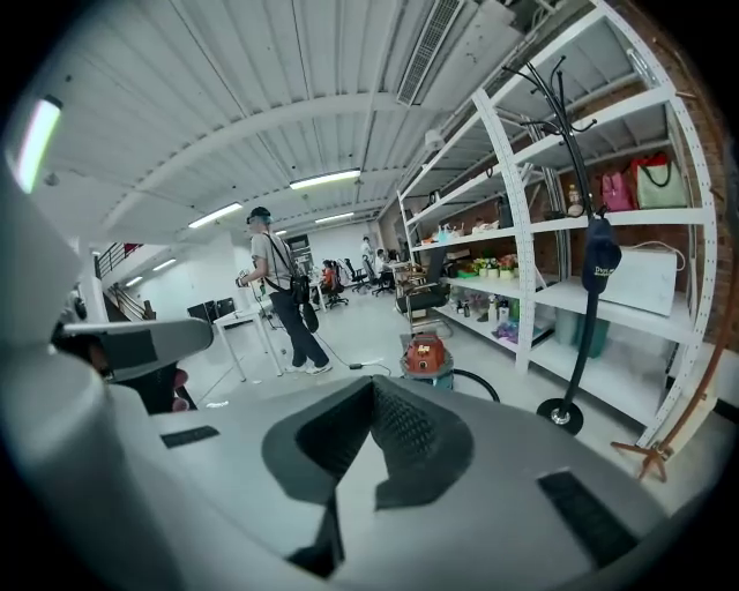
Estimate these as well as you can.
Q: Compare the depth of point 524,216 and point 493,331. Which is farther? Answer in a sentence.
A: Comparing point 524,216 with point 493,331, the object at greater depth is point 493,331.
Q: Looking at this photo, what's the depth of point 327,367? A rough figure will do. Answer in a sentence.
A: Point 327,367 appears at a camera distance of 1.7 m.
Q: Please tell me the depth of point 389,349 as seen from the camera. A rough figure will do. Answer in a sentence.
A: Point 389,349 lies at roughly 1.9 m from the camera.
Q: Of point 329,132 and point 462,192, which has the smaller depth? Answer in a sentence.
A: Of point 329,132 and point 462,192, the shallower in depth is point 462,192.
Q: How far is point 246,382 from me, looking through this camera? A rough figure will do. Answer in a sentence.
A: Relative to the camera, point 246,382 sits at a depth of 1.6 m.
